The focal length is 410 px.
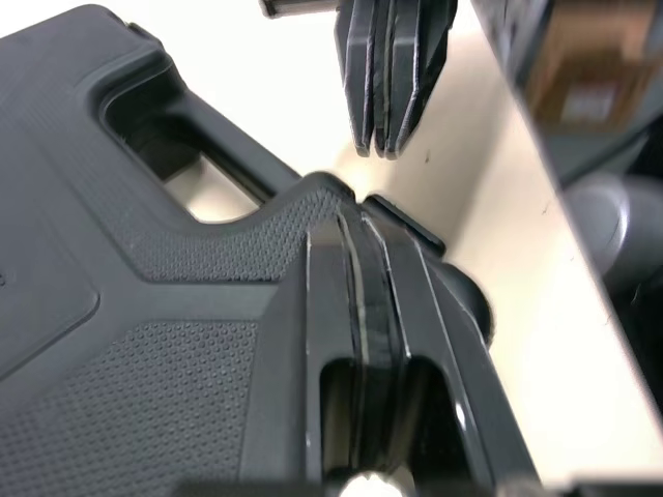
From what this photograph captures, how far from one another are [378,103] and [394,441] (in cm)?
10.2

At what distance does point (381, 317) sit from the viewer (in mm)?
61

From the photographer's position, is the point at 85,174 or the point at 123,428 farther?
the point at 85,174

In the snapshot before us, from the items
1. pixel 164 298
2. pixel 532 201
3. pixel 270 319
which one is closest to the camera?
pixel 270 319

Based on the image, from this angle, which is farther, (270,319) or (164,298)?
(164,298)

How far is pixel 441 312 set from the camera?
0.063m

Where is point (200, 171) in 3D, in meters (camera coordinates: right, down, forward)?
(-0.068, -0.040, 0.213)

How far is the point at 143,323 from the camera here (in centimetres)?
9.8

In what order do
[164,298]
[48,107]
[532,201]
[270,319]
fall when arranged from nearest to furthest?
[270,319], [164,298], [48,107], [532,201]

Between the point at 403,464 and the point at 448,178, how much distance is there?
7.05 inches

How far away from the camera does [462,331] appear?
6.2 cm

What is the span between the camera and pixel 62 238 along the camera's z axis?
11.7 cm

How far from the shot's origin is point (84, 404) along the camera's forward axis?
88 millimetres

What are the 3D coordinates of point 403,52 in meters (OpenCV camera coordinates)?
(0.023, -0.061, 0.127)

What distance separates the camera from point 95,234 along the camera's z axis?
4.64 inches

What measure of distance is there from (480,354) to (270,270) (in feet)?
0.189

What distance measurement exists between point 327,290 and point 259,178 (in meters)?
0.095

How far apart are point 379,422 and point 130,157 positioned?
12.4 cm

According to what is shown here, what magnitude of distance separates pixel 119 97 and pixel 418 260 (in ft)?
0.476

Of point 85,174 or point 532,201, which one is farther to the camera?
point 532,201

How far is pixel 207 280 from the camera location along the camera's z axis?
10.4 cm

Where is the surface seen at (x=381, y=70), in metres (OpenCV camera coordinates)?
(0.017, -0.056, 0.128)

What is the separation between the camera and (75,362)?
93mm
